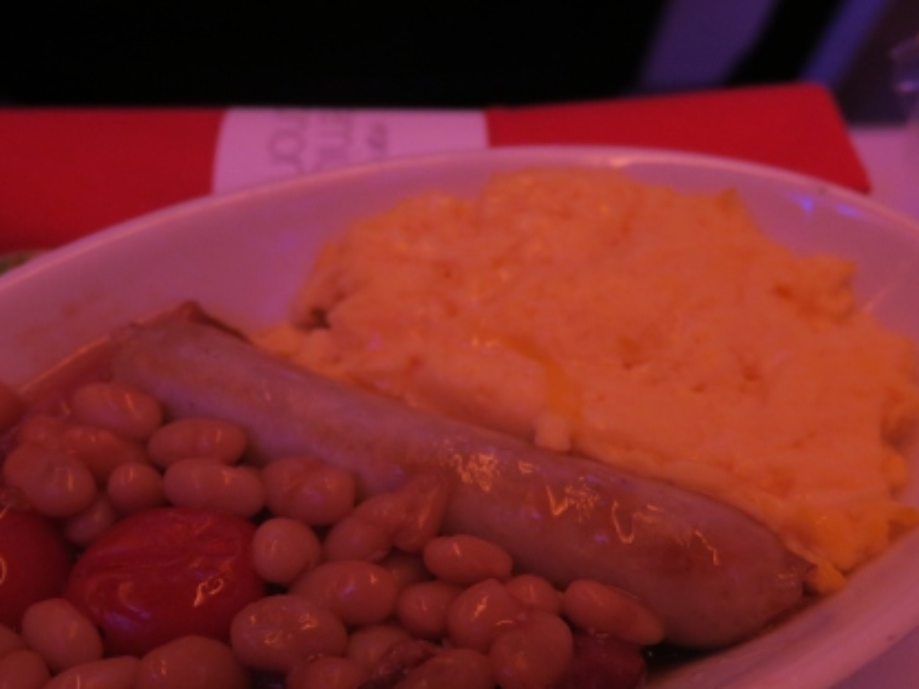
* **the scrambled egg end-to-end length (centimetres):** 9.4
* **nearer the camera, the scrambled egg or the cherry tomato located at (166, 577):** cherry tomato
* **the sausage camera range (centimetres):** 16.1
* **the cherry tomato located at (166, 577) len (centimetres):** 2.5
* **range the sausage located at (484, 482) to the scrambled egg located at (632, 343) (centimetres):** 3.8
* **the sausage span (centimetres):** 9.7
